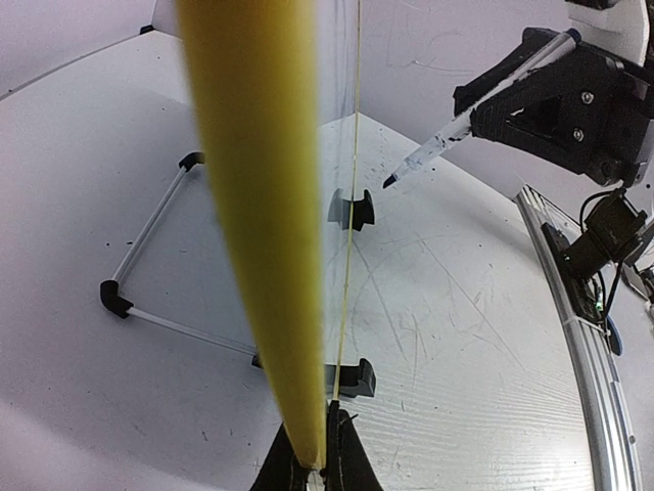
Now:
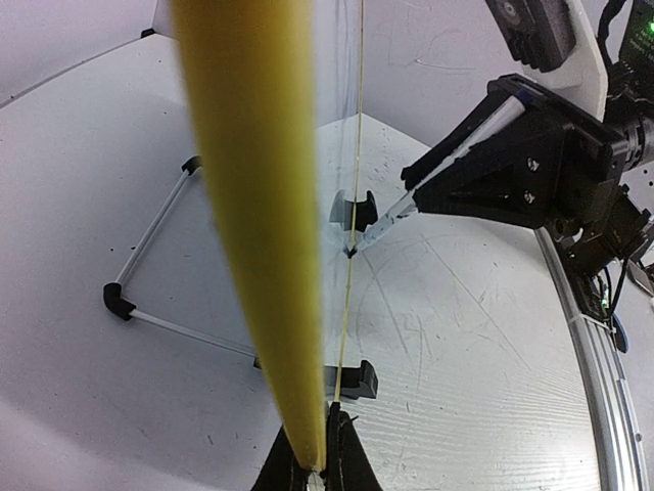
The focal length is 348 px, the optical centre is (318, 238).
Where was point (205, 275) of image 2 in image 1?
[202, 271]
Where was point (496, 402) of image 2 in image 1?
[490, 402]
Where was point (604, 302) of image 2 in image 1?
[598, 304]
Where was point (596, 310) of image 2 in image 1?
[590, 312]
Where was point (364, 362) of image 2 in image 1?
[362, 360]
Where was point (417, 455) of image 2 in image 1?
[412, 454]
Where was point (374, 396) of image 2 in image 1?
[372, 394]
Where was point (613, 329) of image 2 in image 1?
[607, 332]
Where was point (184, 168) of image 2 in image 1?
[181, 164]
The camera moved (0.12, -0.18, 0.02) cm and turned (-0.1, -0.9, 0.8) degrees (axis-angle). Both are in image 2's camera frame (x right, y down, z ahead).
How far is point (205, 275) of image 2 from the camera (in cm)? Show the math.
Match in image 1: (202, 271)
Lens distortion: small
Without the rotation = (202, 271) rotated by (0.1, 0.9, -0.8) degrees = (209, 272)
Disparity in x = 209 − 205 = 4 px, too small to triangulate
Estimated depth ≈ 22.1 cm
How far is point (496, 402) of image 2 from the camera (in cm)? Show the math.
Match in image 1: (490, 402)
Lens distortion: too large to triangulate
Estimated depth ≈ 23.9 cm
